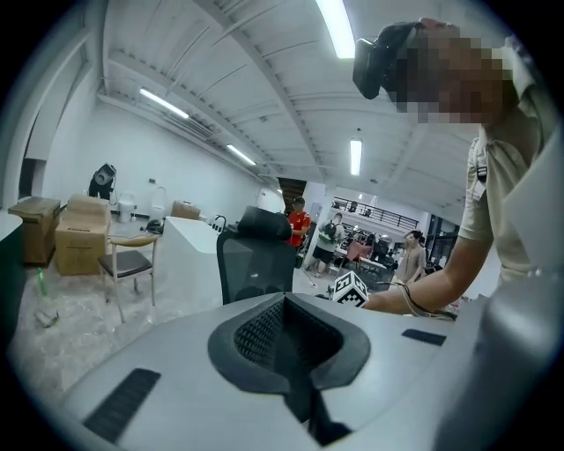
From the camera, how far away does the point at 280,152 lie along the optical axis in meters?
3.524

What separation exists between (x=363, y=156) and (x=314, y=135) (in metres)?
1.146

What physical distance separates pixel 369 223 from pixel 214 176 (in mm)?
5781

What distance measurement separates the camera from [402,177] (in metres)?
2.379

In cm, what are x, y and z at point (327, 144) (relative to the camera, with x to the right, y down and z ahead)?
(96.5, -176.5, 248.3)

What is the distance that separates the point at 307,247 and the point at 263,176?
325.2 cm

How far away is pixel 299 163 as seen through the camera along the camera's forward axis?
3662mm

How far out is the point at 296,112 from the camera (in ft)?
6.026

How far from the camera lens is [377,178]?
287.6 cm

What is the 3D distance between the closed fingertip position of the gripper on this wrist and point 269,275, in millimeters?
687

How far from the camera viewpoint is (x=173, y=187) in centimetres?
311.6

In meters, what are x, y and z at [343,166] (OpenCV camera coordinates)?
(1.608, -1.601, 3.138)

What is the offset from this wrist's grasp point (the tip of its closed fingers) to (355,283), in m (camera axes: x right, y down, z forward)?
(0.167, 0.081, 0.170)

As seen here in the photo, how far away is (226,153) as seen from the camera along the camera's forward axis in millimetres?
3927

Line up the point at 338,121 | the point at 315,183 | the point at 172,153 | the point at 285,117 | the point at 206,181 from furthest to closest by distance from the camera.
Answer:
1. the point at 315,183
2. the point at 206,181
3. the point at 172,153
4. the point at 285,117
5. the point at 338,121

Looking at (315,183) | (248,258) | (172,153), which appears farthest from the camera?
(315,183)

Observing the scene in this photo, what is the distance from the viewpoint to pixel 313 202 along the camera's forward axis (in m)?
4.901

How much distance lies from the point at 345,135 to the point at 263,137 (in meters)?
1.964

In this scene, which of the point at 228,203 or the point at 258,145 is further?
the point at 228,203

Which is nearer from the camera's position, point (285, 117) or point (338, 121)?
point (338, 121)

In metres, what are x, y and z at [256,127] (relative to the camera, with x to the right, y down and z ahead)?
(-0.585, -2.258, 2.573)

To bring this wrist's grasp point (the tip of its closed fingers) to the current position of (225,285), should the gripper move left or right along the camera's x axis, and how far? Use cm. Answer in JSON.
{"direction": "left", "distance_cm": 28.2}

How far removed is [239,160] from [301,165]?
2.308 metres

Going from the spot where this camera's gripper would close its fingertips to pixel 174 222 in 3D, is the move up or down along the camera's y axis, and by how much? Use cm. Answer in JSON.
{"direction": "up", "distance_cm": 11.9}

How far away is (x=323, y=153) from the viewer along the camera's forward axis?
291.1 centimetres

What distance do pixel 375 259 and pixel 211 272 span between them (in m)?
4.259

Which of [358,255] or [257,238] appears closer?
[257,238]
